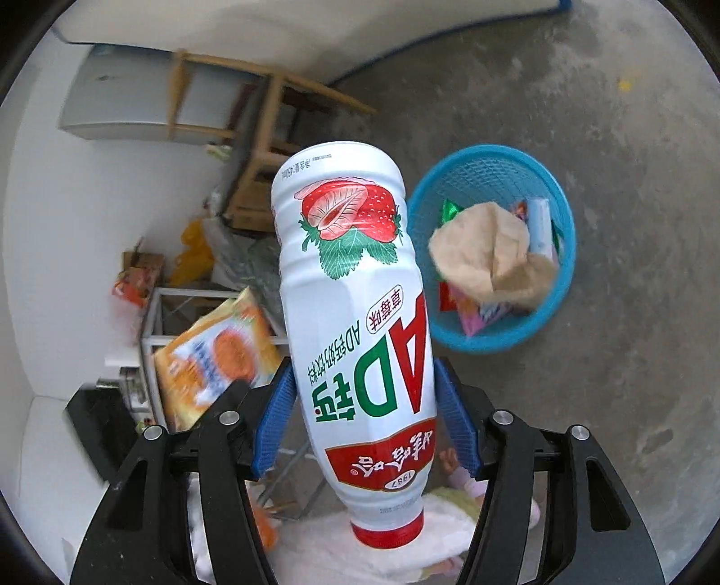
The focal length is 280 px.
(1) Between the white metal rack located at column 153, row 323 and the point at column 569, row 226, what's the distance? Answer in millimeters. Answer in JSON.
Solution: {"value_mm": 1505}
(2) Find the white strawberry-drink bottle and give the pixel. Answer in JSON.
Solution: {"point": [355, 315]}
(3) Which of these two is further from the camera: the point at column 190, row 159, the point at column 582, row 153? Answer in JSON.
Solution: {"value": "point at column 190, row 159"}
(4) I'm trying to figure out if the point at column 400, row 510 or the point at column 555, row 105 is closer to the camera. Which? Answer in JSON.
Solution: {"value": "point at column 400, row 510"}
